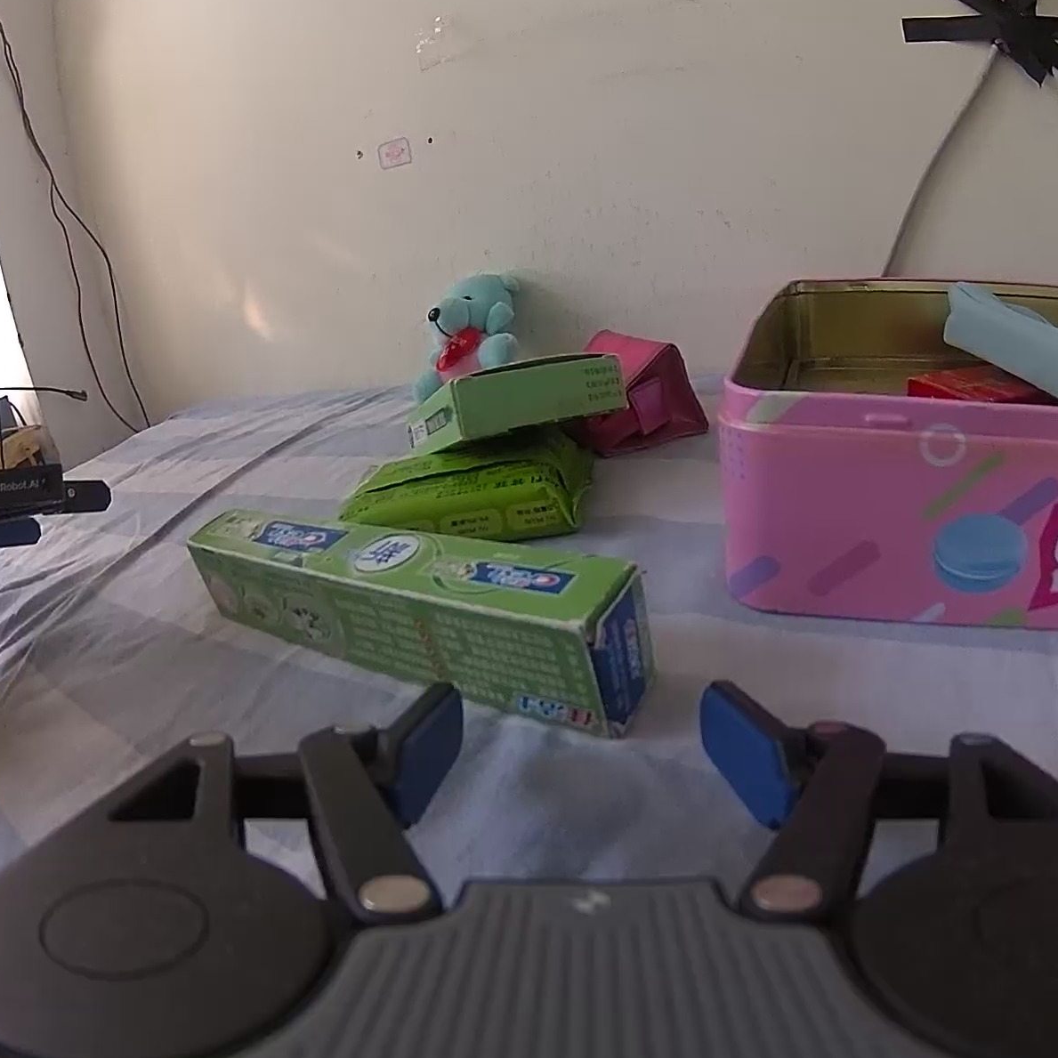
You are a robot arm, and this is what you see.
From the camera's view, does putting your hand on the right side of the green packet at (477, 488) and pushing move the green packet at (477, 488) toward the magenta pouch at (646, 399)? No.
Is a left pan the correct fix for the red box at (975, 387) being off-centre? No.
If crop_x is updated from the magenta pouch at (646, 399)'s center x to the green packet at (477, 488)'s center x, does the crop move toward the left or right? Left.
